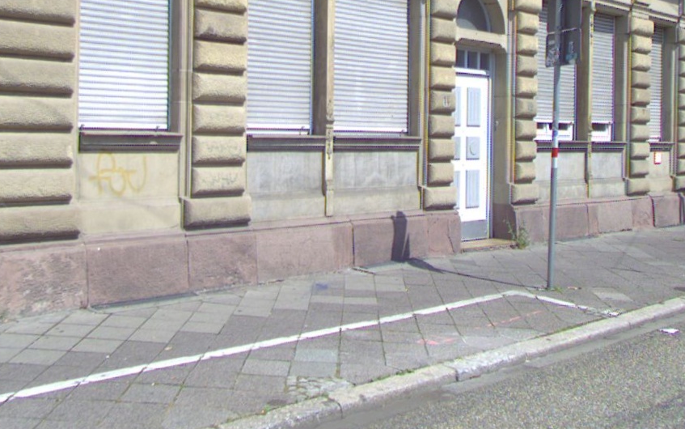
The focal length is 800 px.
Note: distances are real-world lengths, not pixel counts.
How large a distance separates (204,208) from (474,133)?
4.77 metres

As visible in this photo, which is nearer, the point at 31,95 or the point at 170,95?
the point at 31,95

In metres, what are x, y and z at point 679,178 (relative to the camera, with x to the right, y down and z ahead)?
(5.91, -0.64, 14.57)

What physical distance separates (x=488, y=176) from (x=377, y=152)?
2.55 metres

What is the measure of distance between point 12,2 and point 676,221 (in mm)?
11806

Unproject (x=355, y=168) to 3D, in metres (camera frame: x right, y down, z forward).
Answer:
(0.14, -0.50, 8.97)

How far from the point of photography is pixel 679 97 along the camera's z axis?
14.5m

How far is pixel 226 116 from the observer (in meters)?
7.47

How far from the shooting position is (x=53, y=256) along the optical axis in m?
6.36

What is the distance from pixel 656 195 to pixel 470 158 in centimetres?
465

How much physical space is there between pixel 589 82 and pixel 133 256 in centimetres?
818

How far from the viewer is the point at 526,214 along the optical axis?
11.1 m

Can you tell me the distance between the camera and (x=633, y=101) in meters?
13.3

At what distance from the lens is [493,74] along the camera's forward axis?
36.3 feet

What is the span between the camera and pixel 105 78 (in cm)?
695

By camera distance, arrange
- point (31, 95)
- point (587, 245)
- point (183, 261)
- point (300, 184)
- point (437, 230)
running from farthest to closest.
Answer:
point (587, 245) → point (437, 230) → point (300, 184) → point (183, 261) → point (31, 95)

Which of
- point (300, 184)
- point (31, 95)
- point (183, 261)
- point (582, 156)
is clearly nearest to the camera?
point (31, 95)

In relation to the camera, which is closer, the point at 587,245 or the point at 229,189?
the point at 229,189

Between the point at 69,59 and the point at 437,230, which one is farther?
the point at 437,230

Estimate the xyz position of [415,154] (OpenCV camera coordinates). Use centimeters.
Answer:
(86, -70, 968)

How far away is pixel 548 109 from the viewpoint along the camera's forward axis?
12.0 meters

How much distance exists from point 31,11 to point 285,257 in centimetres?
336

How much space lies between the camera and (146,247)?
6975mm
